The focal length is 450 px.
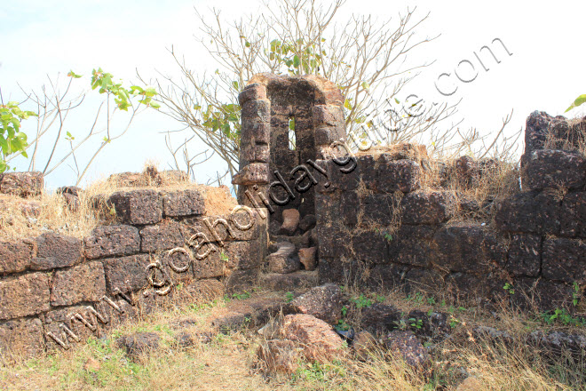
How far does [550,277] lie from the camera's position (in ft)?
17.0

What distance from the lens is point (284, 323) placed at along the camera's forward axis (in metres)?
5.69

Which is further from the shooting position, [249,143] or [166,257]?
[249,143]

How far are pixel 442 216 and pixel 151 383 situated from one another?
4.12 metres

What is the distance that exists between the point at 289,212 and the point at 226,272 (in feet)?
9.10

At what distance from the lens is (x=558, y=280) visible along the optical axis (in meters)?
5.12

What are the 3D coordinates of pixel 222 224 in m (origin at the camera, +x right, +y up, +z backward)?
(-1.15, -0.47, -7.34)

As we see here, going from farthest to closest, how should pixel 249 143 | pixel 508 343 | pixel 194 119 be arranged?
pixel 194 119 → pixel 249 143 → pixel 508 343

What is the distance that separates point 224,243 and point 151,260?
1.24 metres

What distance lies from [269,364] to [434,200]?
118 inches

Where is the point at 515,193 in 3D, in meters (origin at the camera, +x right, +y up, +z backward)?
(2.84, 0.03, -5.74)

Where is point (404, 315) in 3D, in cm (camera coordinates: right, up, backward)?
(142, -153, -572)

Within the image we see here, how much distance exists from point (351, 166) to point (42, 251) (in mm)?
4340

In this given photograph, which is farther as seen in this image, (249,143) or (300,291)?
(249,143)

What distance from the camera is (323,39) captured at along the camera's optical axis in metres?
14.2

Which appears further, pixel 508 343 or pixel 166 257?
pixel 166 257

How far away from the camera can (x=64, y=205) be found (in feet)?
21.1

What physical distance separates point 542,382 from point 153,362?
13.7 ft

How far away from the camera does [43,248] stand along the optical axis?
553 cm

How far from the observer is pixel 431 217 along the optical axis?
19.9 feet

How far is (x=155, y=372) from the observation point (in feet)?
16.9

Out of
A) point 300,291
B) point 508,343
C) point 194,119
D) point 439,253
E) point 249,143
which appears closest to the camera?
point 508,343

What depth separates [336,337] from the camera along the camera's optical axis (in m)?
5.56
